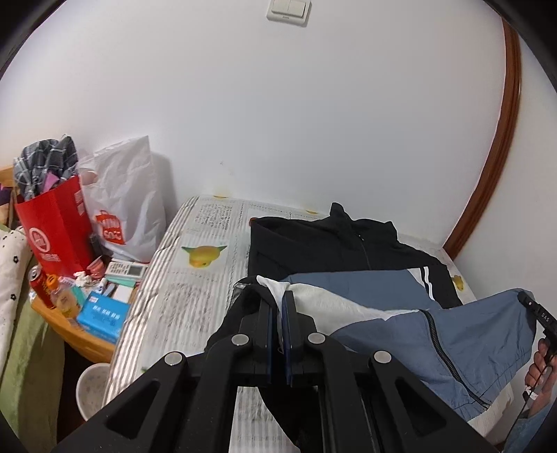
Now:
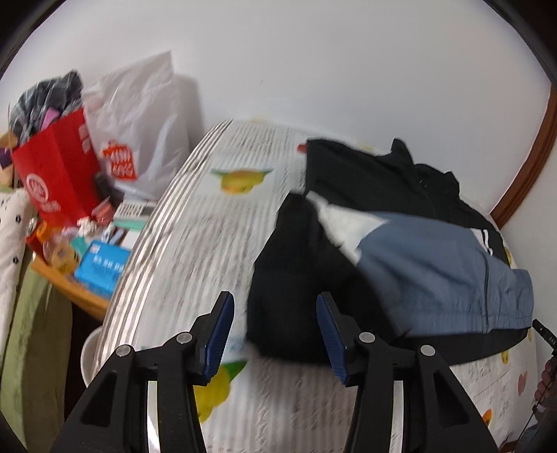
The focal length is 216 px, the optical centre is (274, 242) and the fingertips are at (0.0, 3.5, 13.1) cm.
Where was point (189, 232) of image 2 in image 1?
[169, 295]
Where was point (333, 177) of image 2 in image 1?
[271, 248]
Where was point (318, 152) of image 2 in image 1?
[259, 231]
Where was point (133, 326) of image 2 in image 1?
[135, 356]
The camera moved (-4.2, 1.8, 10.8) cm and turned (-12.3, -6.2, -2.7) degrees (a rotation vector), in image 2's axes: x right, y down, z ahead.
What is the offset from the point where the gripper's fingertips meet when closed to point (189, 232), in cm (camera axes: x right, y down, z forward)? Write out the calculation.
In image 1: (169, 295)
Lens distortion: too large to triangulate
Estimated depth ≈ 20.5 cm
Right of the camera ≈ -8.6 cm
Down from the camera ≈ -1.0 cm
From the fingertips = (right, down, depth) − fingertips = (-8.6, -1.0, 20.5) − (0.0, 3.5, 13.1) = (-8.6, -4.5, 7.4) cm
Between the fingers? no
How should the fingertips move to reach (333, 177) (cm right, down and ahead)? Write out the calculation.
In image 1: (271, 248)
Lens distortion: too large to triangulate
Estimated depth ≈ 27.9 cm
Right of the camera ≈ 8.1 cm
Down from the camera ≈ -9.0 cm
From the fingertips = (right, down, depth) − fingertips = (8.1, -9.0, 27.9) − (0.0, 3.5, 13.1) = (8.1, -12.5, 14.8) cm
Between the fingers? no
